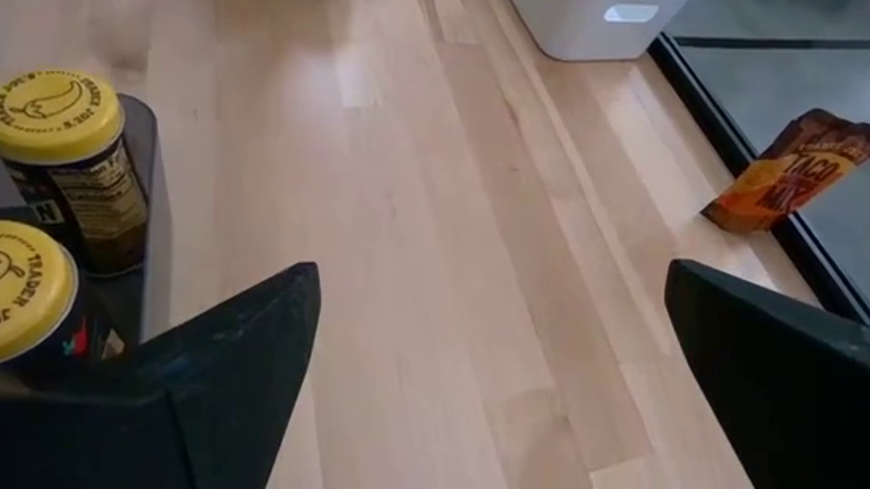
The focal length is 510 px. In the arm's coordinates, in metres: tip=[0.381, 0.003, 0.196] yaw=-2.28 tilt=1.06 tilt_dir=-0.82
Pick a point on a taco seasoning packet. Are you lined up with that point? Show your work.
Taco seasoning packet: at (824, 143)
Where the gripper would land if it went straight down: (385, 479)
Offset right in the picture ≈ 0.277 m
Offset up in the picture ≈ 0.197 m
Picture right, in the arm's axes = (cos(yaw), sin(yaw)) = (cos(-2.28), sin(-2.28)) = (-0.651, -0.759)
Picture up, in the arm's axes = (-sin(yaw), cos(yaw)) = (0.759, -0.651)
Move = offset right × picture right + offset up × picture up = 0.277 × (-0.651, -0.759) + 0.197 × (0.759, -0.651) = (-0.031, -0.338) m
Goal = tip + move = (0.381, 0.003) + (-0.031, -0.338) = (0.350, -0.335) m
Distance to move = √((-0.031)² + (-0.338)²) = 0.339 m
Lined up (within 0.02 m)? 0.339 ≥ 0.02, so no
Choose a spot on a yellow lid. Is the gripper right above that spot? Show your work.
Yellow lid: at (5, 274)
Where the gripper would land if it went straight down: (385, 479)
Offset right in the picture ≈ -0.142 m
Offset up in the picture ≈ 0.032 m
Picture right, in the arm's axes = (cos(yaw), sin(yaw)) = (cos(-2.28), sin(-2.28)) = (-0.651, -0.759)
Picture up, in the arm's axes = (-sin(yaw), cos(yaw)) = (0.759, -0.651)
Move = offset right × picture right + offset up × picture up = -0.142 × (-0.651, -0.759) + 0.032 × (0.759, -0.651) = (0.117, 0.087) m
Goal = tip + move = (0.381, 0.003) + (0.117, 0.087) = (0.498, 0.090) m
Distance to move = √(0.117² + 0.087²) = 0.146 m
Lined up (within 0.02 m)? 0.146 ≥ 0.02, so no
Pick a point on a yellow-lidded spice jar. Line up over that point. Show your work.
Yellow-lidded spice jar: at (51, 114)
Where the gripper would land if it went straight down: (385, 479)
Offset right in the picture ≈ -0.157 m
Offset up in the picture ≈ 0.103 m
Picture right, in the arm's axes = (cos(yaw), sin(yaw)) = (cos(-2.28), sin(-2.28)) = (-0.651, -0.759)
Picture up, in the arm's axes = (-sin(yaw), cos(yaw)) = (0.759, -0.651)
Move = offset right × picture right + offset up × picture up = -0.157 × (-0.651, -0.759) + 0.103 × (0.759, -0.651) = (0.180, 0.052) m
Goal = tip + move = (0.381, 0.003) + (0.180, 0.052) = (0.561, 0.055) m
Distance to move = √(0.180² + 0.052²) = 0.187 m
Lined up to begin with (within 0.02 m)? 0.187 ≥ 0.02, so no
